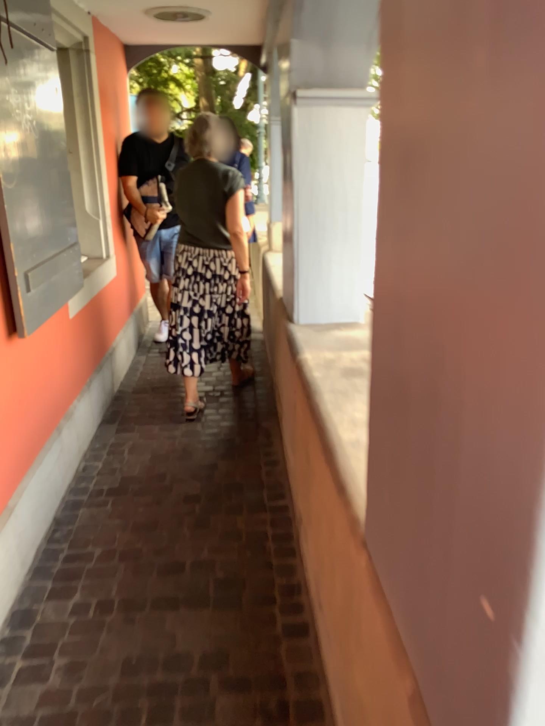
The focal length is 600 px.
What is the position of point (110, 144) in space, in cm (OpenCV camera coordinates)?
(-105, -137, 390)

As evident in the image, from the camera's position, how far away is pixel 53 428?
252 cm

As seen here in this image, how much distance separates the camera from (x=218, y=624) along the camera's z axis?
1913 millimetres

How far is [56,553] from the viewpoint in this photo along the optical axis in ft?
7.39

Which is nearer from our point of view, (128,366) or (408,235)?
(408,235)

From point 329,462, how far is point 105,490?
57.1 inches

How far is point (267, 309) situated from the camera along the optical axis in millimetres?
3127

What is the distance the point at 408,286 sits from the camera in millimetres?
796

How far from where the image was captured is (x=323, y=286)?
2535 millimetres

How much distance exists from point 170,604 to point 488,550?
64.9 inches

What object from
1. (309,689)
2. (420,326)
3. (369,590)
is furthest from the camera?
(309,689)

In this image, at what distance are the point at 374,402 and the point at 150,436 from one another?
7.69ft

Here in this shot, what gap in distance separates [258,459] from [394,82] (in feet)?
7.55

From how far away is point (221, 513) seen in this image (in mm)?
2510

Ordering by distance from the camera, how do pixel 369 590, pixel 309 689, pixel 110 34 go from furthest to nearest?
pixel 110 34, pixel 309 689, pixel 369 590

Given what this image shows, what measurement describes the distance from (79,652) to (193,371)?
1807 millimetres

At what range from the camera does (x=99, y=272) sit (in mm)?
3291

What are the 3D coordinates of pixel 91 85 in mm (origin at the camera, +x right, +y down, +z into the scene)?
(-1034, -1548, 3430)

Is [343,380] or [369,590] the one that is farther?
[343,380]

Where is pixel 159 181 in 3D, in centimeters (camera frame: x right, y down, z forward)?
(-79, -122, 420)

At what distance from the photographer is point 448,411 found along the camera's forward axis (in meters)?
0.66

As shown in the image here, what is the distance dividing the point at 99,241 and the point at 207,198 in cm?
69

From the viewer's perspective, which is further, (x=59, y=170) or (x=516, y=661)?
(x=59, y=170)
